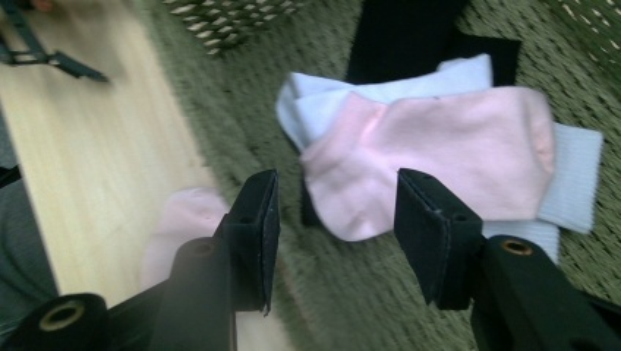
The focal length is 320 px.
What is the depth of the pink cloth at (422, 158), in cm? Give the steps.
Actual span ≈ 15.3 cm
Endpoints: (305, 173), (552, 142)
Apparent span = √((552 − 305)² + (173 − 142)²) = 249 px
Depth = focal length × actual span / apparent span = 320 × 15.3 / 249 = 19.7 cm
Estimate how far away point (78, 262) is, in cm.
26.9
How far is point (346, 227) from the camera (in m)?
0.201
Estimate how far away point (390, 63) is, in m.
0.235
